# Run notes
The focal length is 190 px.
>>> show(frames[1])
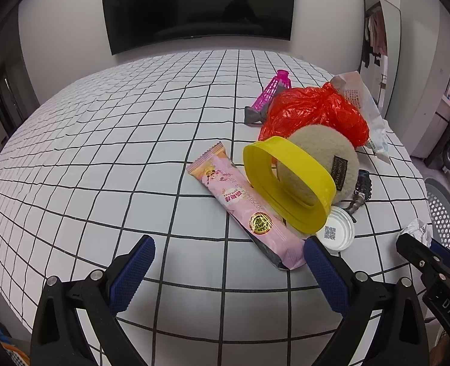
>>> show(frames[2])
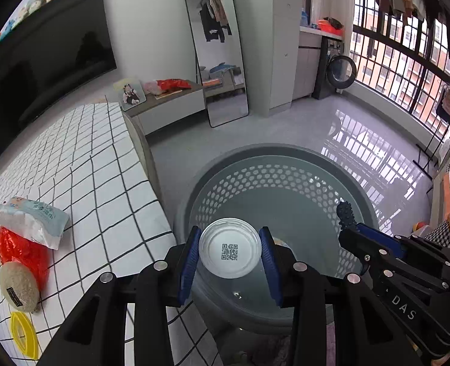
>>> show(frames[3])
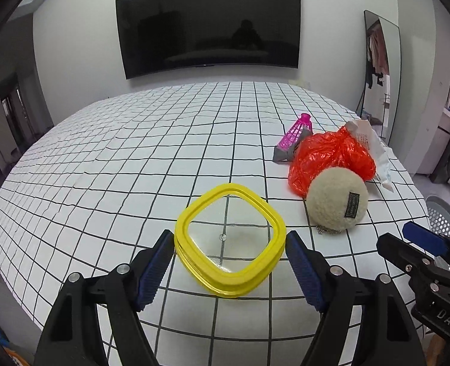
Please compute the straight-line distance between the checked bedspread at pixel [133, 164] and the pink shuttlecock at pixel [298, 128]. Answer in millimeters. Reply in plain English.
The actual distance between the checked bedspread at pixel [133, 164] and the pink shuttlecock at pixel [298, 128] is close to 269 mm.

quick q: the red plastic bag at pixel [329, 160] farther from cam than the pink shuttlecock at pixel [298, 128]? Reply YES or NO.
NO

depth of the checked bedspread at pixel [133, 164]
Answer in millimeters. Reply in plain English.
The checked bedspread at pixel [133, 164] appears at a camera distance of 284 mm.

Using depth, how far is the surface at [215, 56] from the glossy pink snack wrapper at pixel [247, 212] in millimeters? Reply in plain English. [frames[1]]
The actual distance between the surface at [215, 56] and the glossy pink snack wrapper at pixel [247, 212] is close to 548 mm.

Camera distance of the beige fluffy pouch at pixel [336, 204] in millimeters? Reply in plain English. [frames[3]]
The beige fluffy pouch at pixel [336, 204] appears at a camera distance of 148 mm.

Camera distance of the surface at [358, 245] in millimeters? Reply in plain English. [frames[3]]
The z-distance from the camera to the surface at [358, 245] is 158 mm.

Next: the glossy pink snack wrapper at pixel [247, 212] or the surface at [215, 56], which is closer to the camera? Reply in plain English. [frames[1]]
From the camera's viewpoint, the closer of the glossy pink snack wrapper at pixel [247, 212] and the surface at [215, 56] is the glossy pink snack wrapper at pixel [247, 212].

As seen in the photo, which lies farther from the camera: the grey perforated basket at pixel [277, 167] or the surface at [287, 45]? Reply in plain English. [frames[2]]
Of the grey perforated basket at pixel [277, 167] and the surface at [287, 45], the one with the larger depth is the surface at [287, 45].

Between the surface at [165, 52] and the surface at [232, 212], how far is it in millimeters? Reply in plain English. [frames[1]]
The straight-line distance between the surface at [232, 212] and the surface at [165, 52] is 1533 mm.

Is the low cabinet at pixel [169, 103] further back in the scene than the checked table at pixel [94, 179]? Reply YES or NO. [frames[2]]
YES

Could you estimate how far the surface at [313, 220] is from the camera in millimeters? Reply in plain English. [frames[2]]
The surface at [313, 220] appears at a camera distance of 318 mm.

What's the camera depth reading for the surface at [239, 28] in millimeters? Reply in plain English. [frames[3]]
In camera coordinates, the surface at [239, 28] has a depth of 967 mm.

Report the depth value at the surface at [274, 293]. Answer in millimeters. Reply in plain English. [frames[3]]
The distance from the camera to the surface at [274, 293] comes out to 138 mm.

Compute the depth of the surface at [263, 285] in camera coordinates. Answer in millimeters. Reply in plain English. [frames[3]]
Measured from the camera, the surface at [263, 285] is 145 mm away.

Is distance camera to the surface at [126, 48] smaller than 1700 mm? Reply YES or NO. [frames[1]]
YES

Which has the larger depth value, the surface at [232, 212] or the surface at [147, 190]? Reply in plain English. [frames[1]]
Between the surface at [232, 212] and the surface at [147, 190], the more distant from the lens is the surface at [147, 190].

